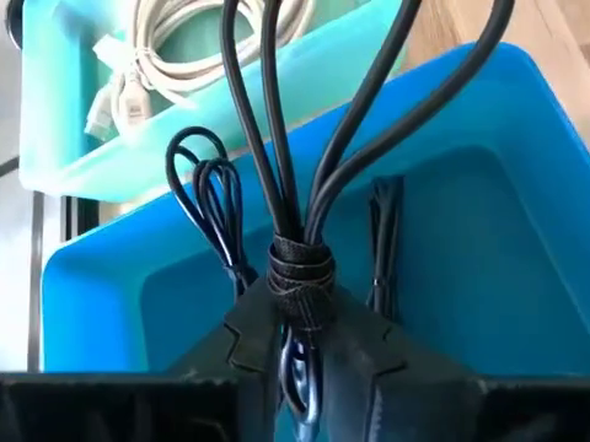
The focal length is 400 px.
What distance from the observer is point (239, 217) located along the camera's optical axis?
7.11 inches

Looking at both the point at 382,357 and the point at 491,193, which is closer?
the point at 382,357

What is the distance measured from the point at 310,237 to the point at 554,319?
145 mm

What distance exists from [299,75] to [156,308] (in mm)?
171

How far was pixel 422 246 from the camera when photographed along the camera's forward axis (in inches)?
8.02

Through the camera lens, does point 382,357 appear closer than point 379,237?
Yes

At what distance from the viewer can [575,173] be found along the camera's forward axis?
0.458ft

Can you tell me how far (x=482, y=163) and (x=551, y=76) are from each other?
0.052 m

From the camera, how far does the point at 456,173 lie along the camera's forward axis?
0.206 m

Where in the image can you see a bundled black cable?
(301, 268)

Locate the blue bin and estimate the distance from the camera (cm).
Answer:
(509, 246), 18.9 cm

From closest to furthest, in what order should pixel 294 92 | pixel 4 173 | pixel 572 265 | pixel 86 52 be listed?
pixel 572 265, pixel 294 92, pixel 86 52, pixel 4 173

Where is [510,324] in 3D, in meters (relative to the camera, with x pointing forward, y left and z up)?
(0.182, -0.095, -0.046)

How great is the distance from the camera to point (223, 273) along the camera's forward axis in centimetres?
24.6

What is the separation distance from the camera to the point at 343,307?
0.266 feet

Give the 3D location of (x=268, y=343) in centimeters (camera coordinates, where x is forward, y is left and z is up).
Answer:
(6.5, 0.4, -2.0)

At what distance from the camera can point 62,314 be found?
213 mm

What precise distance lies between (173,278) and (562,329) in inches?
8.27

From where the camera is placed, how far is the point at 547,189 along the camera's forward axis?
0.562 ft
